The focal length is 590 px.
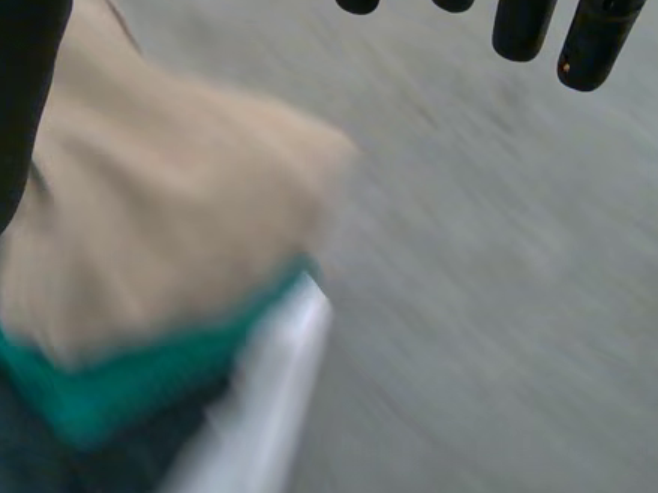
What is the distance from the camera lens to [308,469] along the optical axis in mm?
721

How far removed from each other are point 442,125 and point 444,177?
0.177 feet

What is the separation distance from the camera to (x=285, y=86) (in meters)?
0.599

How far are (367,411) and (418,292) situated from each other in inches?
6.16

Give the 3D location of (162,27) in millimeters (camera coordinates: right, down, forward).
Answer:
(-170, -224, 595)

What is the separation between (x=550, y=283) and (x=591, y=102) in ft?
0.629

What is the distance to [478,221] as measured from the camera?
0.617 m

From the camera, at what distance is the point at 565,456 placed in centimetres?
68.2

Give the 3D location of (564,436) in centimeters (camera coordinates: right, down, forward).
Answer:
(26.8, 21.7, 67.6)

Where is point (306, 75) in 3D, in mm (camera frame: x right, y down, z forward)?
(-23, -174, 595)

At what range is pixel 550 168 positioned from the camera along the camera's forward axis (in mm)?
595

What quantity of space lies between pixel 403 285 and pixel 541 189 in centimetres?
17.6

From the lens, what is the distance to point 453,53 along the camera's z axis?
1.885ft

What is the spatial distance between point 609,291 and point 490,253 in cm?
13.2

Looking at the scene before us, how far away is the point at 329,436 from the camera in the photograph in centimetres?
70.6

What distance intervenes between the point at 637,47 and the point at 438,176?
0.227 m

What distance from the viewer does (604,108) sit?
0.574 meters

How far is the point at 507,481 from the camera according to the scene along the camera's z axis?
69.9cm
